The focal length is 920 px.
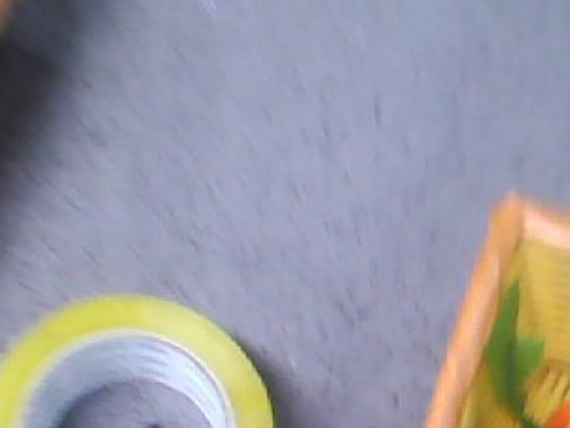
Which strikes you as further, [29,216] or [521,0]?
[521,0]

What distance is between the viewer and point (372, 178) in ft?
1.499

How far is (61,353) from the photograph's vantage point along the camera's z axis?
0.349 m

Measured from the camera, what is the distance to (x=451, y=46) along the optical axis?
1.647 ft

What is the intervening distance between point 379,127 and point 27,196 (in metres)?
0.177

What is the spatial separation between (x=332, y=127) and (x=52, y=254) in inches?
6.01

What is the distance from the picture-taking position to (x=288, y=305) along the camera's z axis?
41.9 cm

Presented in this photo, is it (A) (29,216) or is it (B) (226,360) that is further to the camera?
(A) (29,216)

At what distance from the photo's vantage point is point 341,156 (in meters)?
0.461

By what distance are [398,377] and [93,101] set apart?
202 millimetres

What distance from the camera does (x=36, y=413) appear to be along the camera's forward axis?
0.349m

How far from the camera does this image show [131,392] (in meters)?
0.394

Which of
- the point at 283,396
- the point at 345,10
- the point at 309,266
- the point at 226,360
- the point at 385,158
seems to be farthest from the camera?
the point at 345,10

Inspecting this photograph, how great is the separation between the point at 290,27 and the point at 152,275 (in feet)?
0.532

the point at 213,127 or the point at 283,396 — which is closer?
the point at 283,396

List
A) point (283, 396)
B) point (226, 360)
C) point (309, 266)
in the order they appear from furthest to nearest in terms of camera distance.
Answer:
1. point (309, 266)
2. point (283, 396)
3. point (226, 360)

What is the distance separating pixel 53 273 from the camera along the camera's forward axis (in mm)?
415

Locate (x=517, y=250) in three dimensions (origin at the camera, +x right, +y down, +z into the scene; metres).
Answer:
(0.091, 0.015, 0.375)

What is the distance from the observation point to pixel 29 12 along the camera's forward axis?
0.484 m

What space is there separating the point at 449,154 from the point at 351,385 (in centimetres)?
13.3

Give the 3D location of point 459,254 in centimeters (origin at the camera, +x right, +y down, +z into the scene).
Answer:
(8.1, 1.9, 44.0)

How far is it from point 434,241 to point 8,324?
0.655ft

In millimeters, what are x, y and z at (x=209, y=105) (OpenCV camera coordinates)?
(-38, -55, 469)
